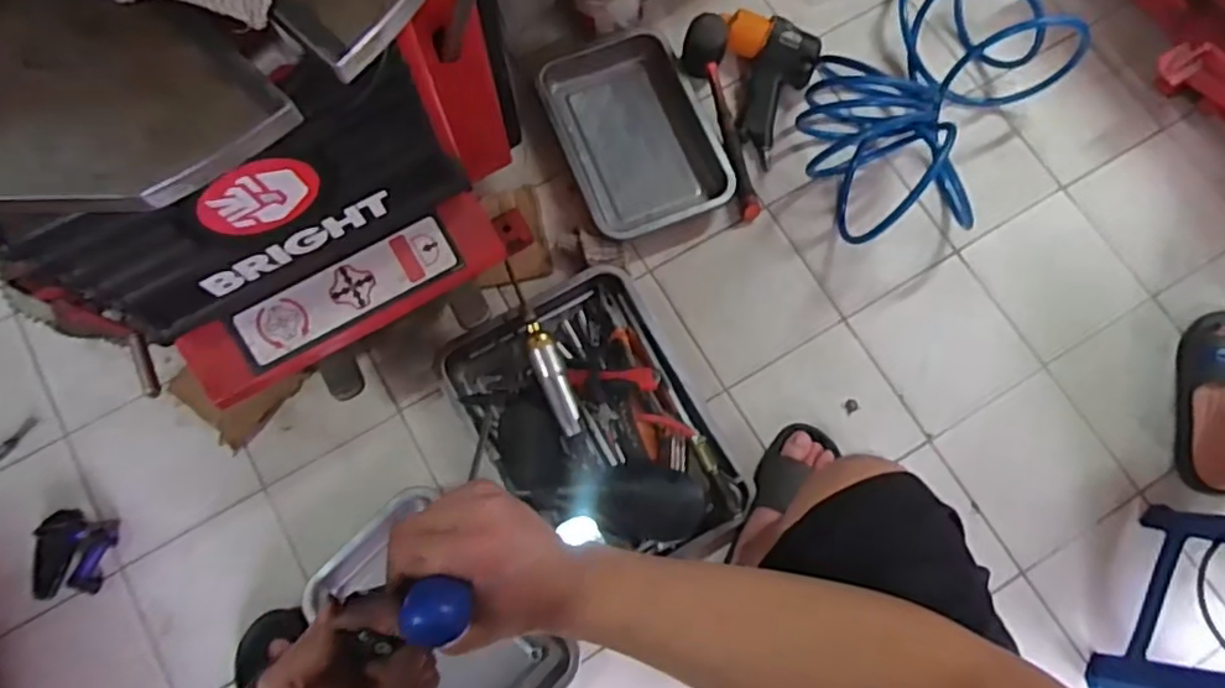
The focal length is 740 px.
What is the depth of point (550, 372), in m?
0.914
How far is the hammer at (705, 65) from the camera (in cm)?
104.6
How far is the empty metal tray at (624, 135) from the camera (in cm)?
106.8
